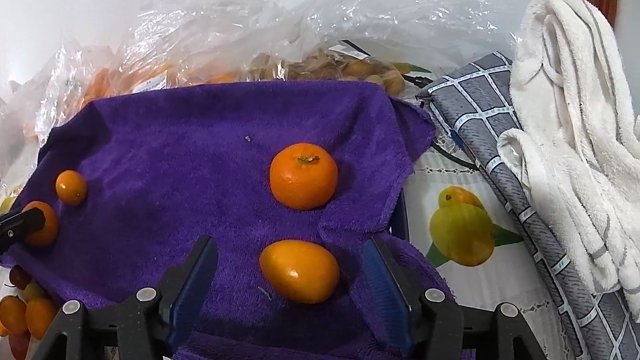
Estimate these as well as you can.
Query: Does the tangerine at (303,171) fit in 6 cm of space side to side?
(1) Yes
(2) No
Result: 1
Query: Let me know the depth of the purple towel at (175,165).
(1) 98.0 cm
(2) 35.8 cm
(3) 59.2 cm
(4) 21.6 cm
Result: 4
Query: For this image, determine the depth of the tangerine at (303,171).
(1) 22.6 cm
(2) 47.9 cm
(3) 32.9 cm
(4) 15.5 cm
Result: 4
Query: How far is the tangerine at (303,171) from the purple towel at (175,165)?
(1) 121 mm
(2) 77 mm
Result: 1
